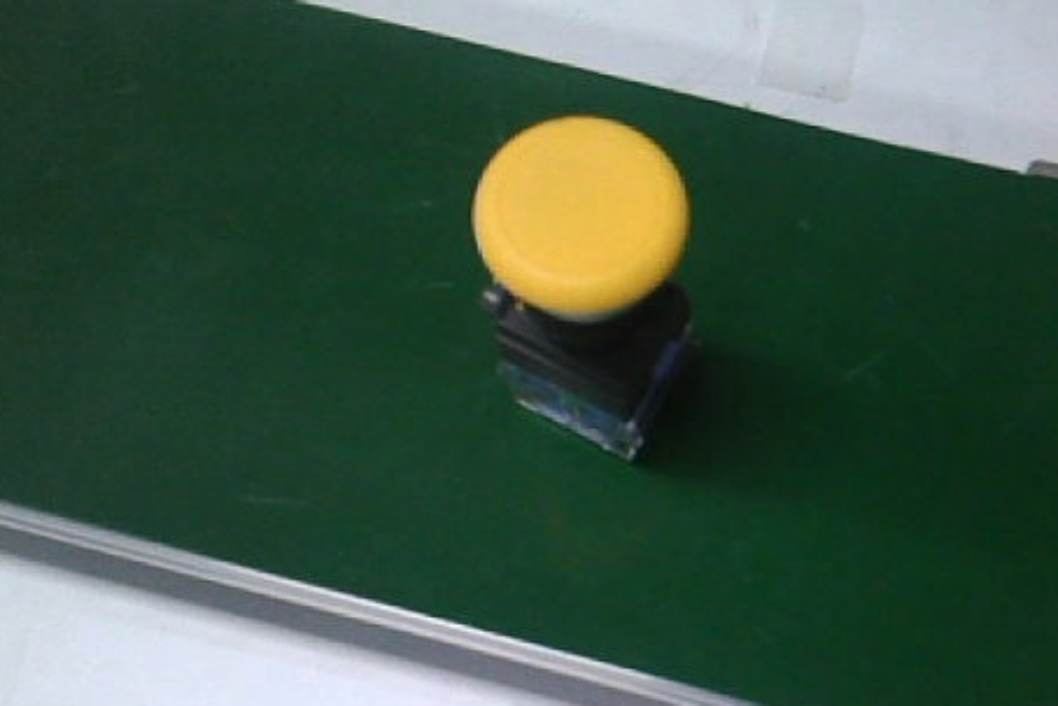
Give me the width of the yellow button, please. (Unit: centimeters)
3.5 centimeters
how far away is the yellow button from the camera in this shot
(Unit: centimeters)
19.2 centimeters
